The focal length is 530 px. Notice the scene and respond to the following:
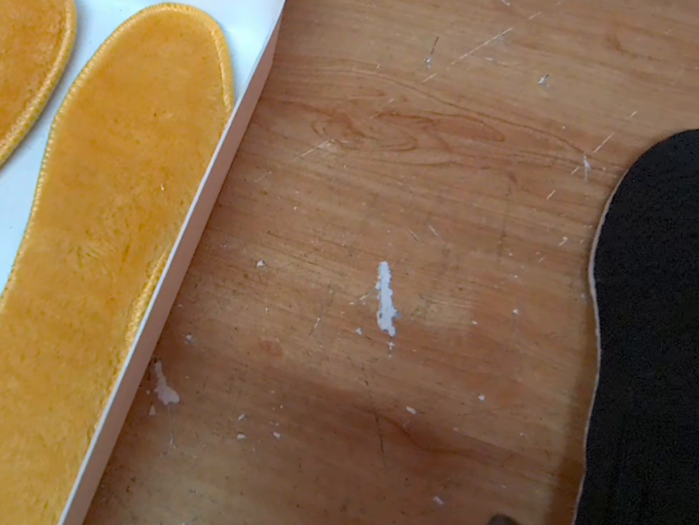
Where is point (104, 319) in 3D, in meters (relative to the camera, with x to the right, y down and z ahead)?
(-0.091, 0.020, 0.183)

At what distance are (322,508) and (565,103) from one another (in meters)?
0.19

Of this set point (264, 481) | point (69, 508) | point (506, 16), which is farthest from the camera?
point (506, 16)

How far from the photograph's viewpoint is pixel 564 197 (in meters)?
0.24

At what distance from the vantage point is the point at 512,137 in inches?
9.92

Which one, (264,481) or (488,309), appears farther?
(488,309)

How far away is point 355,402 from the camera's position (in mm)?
196

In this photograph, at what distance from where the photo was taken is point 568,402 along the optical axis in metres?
0.21

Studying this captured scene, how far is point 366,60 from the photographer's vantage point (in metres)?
0.26

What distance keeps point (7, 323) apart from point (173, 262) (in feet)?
0.23

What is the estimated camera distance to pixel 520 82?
26.5 cm

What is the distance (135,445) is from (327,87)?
0.17 metres

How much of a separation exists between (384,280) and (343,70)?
0.10 m

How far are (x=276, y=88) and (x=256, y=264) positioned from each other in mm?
85

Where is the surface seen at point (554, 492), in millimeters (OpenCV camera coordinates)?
(64, 70, 197)

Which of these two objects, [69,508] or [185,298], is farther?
[185,298]

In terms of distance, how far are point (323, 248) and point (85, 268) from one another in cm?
9.4

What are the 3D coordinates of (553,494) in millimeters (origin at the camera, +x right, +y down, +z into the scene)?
(63, 71, 196)

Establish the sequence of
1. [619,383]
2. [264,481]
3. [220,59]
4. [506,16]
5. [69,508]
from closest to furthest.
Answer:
1. [69,508]
2. [264,481]
3. [619,383]
4. [220,59]
5. [506,16]

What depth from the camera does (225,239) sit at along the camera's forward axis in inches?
8.40

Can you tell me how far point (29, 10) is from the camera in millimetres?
231

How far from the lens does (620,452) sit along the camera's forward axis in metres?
0.20
